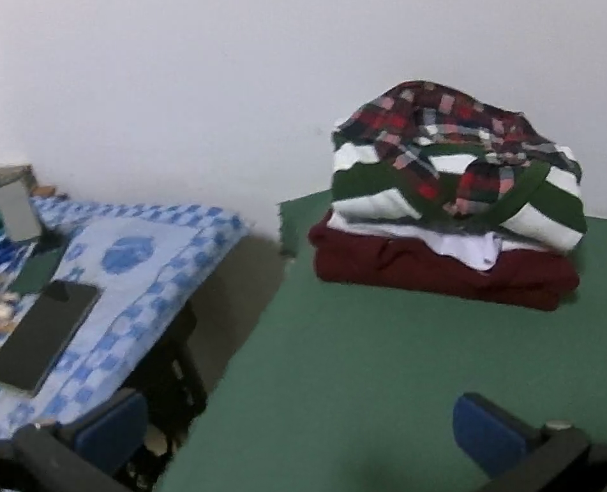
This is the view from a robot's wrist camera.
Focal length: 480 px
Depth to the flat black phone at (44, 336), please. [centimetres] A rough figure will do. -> 46
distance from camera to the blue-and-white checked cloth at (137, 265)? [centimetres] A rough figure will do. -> 55
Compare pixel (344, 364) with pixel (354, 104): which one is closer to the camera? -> pixel (344, 364)
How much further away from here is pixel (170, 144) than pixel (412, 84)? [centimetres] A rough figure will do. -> 20
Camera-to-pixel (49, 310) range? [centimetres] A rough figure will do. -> 49
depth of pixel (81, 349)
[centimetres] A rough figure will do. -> 45
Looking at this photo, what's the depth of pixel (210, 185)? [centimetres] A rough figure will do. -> 69
